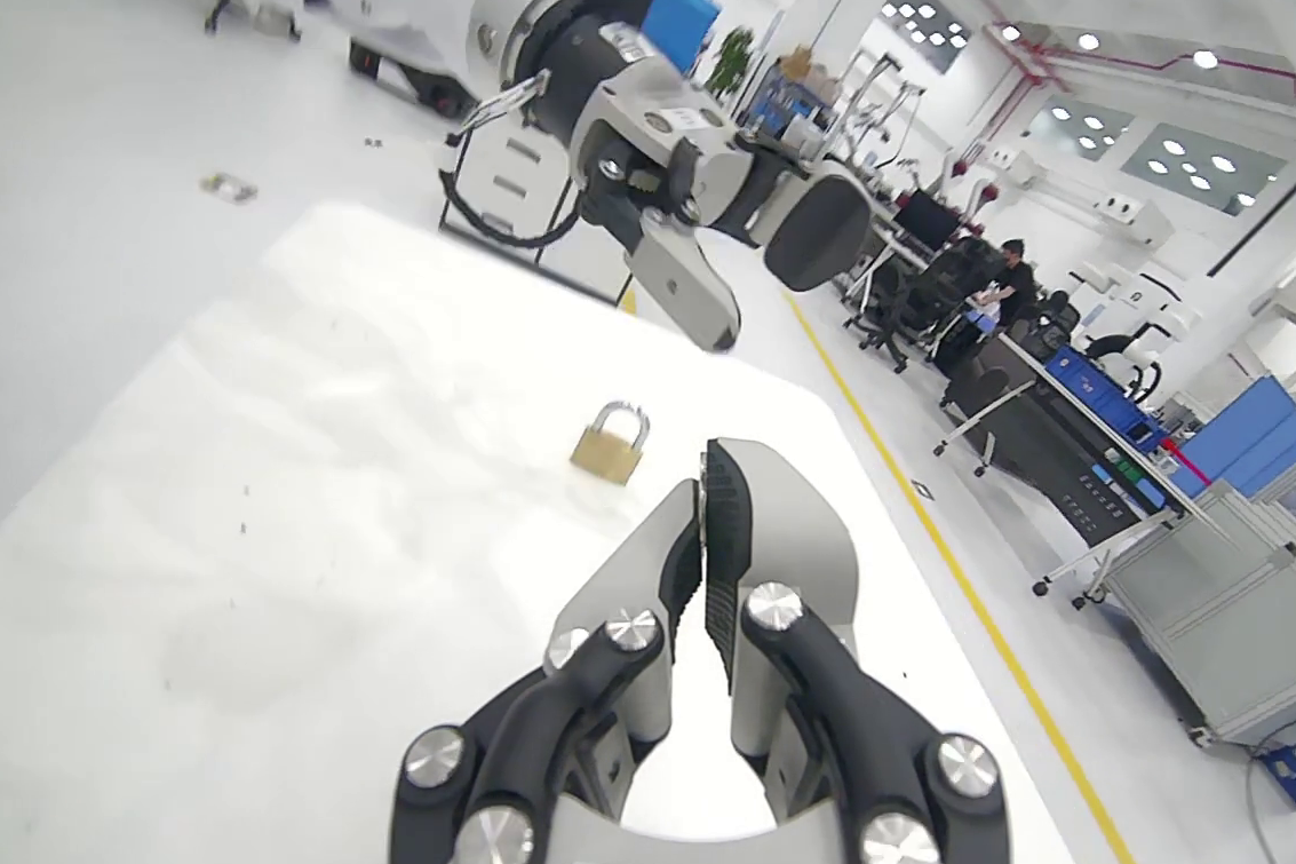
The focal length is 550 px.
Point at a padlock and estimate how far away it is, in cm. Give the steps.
Pixel: (613, 442)
Edge pixels: (587, 426), (642, 455)
Size in pixels = sqrt((642 - 587)**2 + (455 - 426)**2) = 62 px
Real size ~ 4.3 cm
Distance from the camera = focal length * real size / size in pixels = 550 * 4.3 / 62 = 38.1 cm
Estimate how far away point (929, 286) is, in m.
4.468
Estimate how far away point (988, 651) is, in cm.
200.8
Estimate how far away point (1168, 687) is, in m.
2.636
